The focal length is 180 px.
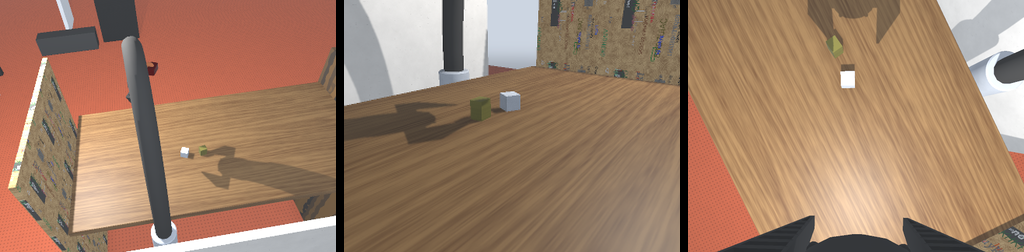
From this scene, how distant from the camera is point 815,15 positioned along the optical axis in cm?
42.2

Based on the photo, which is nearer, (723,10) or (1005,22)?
(723,10)

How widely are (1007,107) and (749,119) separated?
0.853 metres

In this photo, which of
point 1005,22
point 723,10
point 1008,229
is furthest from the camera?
point 1005,22

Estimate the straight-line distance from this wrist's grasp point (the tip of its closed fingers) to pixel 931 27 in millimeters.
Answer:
452

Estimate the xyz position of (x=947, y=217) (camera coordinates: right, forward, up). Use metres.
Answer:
(0.213, 0.427, -0.215)

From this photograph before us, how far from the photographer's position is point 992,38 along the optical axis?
0.612m

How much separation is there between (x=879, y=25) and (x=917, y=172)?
0.350 metres

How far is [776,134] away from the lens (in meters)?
0.423

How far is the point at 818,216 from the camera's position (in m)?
0.425

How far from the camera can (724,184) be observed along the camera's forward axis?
130.2 centimetres

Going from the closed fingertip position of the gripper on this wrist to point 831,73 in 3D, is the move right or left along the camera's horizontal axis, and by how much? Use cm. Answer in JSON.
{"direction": "left", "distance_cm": 5.8}

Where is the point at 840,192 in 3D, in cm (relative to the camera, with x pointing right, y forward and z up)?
(-3.7, 42.5, -15.5)

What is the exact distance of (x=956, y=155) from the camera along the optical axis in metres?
0.426

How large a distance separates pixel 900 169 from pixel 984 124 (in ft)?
0.723

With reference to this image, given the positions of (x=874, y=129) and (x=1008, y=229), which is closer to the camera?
(x=874, y=129)

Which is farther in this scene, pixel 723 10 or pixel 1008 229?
pixel 1008 229

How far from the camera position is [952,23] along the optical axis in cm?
74.6

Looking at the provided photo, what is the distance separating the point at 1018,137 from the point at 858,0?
750mm

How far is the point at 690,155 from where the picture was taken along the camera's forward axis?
1298 millimetres

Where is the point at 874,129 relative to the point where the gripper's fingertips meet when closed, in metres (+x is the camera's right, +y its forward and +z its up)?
(0.041, 0.295, 0.061)

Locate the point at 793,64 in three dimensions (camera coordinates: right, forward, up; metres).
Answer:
(-0.145, 0.422, 0.142)

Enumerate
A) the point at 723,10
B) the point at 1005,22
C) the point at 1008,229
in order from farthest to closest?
the point at 1005,22, the point at 1008,229, the point at 723,10

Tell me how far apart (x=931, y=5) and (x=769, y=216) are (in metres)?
0.614

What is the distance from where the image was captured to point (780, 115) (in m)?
0.423

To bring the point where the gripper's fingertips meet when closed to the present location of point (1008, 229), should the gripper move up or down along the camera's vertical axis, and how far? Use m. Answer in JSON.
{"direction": "down", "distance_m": 0.197}

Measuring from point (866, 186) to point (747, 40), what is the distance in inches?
17.06
